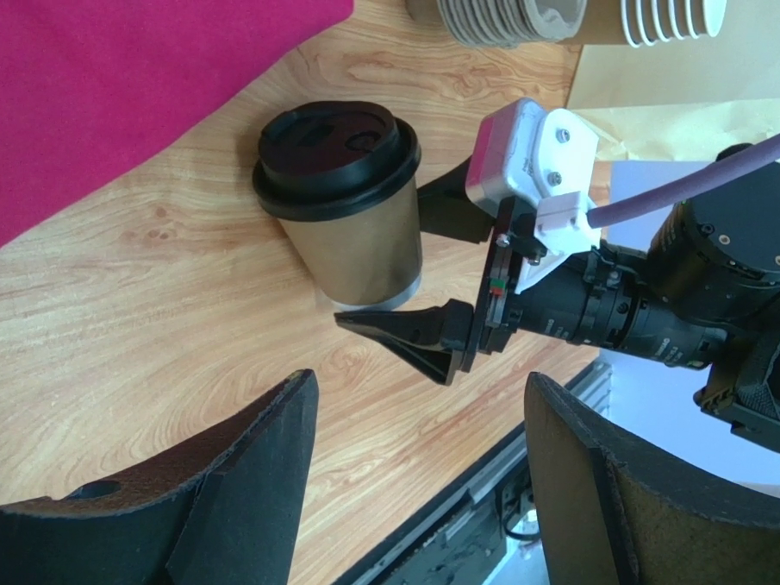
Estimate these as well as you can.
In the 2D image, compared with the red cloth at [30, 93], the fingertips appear lower.
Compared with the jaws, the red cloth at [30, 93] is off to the left.
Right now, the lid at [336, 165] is 0.15 m from the gripper tips.
